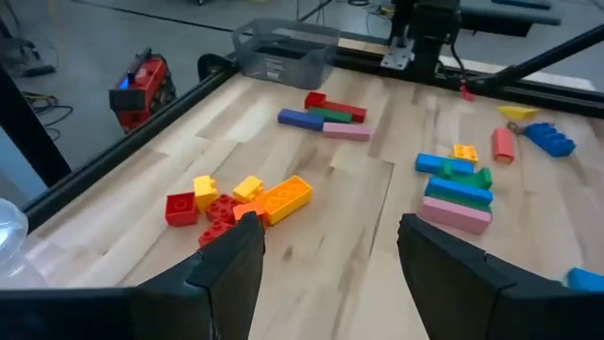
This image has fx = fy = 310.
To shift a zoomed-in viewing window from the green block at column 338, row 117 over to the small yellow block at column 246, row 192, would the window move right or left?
left
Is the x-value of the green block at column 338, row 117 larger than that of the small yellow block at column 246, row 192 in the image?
yes
